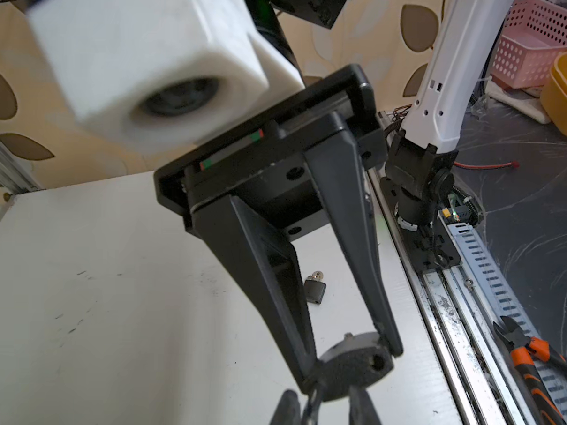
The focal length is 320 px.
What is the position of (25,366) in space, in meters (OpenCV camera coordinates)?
(-0.342, 0.195, 0.465)

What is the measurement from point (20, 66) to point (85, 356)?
0.496m

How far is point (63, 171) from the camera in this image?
783 millimetres

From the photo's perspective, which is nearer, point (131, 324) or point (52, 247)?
point (131, 324)

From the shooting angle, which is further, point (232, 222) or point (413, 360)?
point (413, 360)

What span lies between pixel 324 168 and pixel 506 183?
545mm

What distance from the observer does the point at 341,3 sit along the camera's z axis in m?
0.182

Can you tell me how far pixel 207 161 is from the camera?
0.139 m

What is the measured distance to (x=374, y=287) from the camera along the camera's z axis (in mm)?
111

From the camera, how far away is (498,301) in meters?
0.378

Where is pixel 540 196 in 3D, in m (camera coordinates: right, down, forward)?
(0.436, -0.026, 0.475)

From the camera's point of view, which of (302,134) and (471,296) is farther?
(471,296)

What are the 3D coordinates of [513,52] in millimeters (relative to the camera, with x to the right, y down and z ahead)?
(493, -321, 624)

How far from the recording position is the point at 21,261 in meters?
0.599

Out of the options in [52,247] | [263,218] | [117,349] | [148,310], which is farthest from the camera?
[52,247]

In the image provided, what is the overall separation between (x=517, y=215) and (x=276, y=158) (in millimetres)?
509

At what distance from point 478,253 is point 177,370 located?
446mm

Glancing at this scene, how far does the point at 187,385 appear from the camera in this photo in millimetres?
400

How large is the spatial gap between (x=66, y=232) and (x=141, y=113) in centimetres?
66.7

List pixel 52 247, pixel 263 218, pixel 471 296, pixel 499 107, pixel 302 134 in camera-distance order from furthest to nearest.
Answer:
pixel 499 107
pixel 52 247
pixel 471 296
pixel 263 218
pixel 302 134

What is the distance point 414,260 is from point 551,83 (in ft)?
1.494

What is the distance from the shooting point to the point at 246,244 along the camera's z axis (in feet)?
0.412

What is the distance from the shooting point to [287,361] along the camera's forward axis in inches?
4.69
